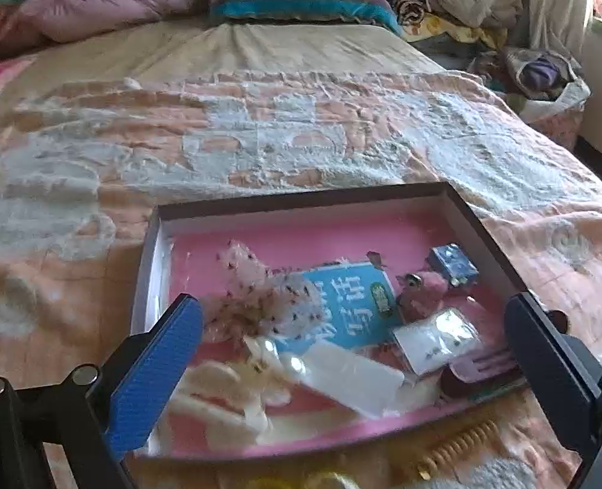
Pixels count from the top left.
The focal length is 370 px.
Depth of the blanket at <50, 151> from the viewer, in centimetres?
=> around 44.6 cm
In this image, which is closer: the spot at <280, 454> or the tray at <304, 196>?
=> the spot at <280, 454>
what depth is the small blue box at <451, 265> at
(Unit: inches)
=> around 11.8 in
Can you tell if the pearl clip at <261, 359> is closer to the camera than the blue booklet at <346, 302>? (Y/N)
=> Y
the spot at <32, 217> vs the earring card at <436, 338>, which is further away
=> the spot at <32, 217>
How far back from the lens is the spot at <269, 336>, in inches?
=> around 9.9 in
